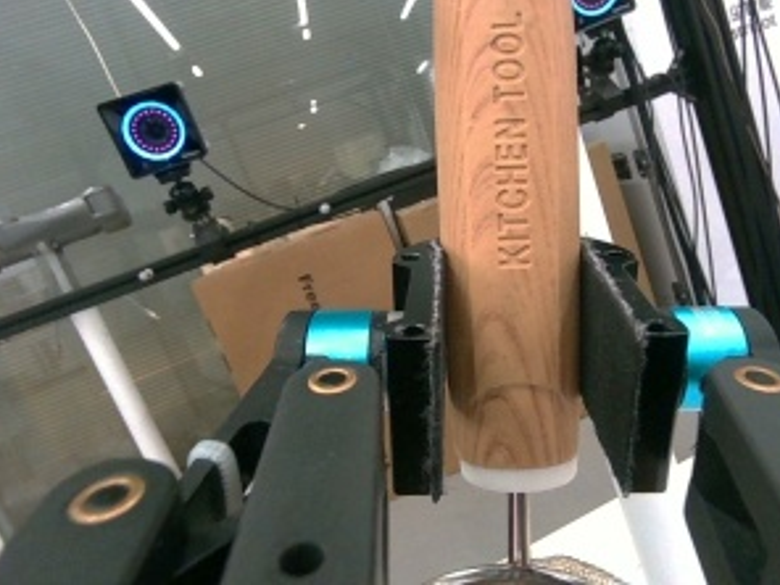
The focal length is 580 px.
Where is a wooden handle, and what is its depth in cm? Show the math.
Position in the image: (507, 104)
Edges: (441, 223), (576, 220)
Apparent size = √((576 − 441)² + (223 − 220)²) = 135 px
True size ≈ 2.2 cm
Depth = focal length × true size ÷ apparent size = 580 × 2.2 ÷ 135 = 9.5 cm
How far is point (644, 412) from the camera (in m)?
0.075
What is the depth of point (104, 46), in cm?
230.2
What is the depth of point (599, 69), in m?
1.216
